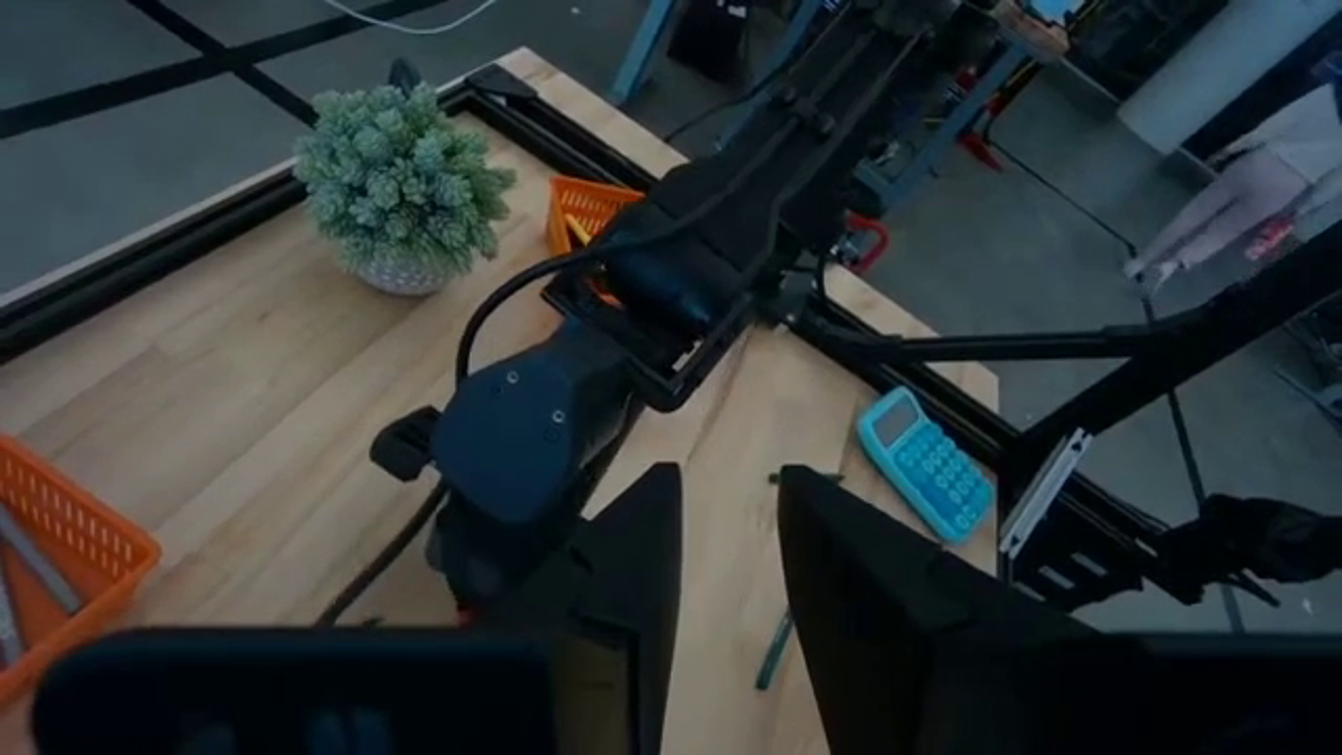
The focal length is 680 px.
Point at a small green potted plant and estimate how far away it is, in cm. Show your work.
Position in the image: (393, 170)
Edges: (351, 93), (459, 273)
Apparent span = √((459 - 351)² + (273 - 93)²) = 210 px
Real span ≈ 14.0 cm
Distance from the camera = focal length × real span / apparent span = 680 × 14.0 / 210 = 45.3 cm
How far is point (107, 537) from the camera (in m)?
0.332
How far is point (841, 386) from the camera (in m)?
0.752
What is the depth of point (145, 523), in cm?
37.8
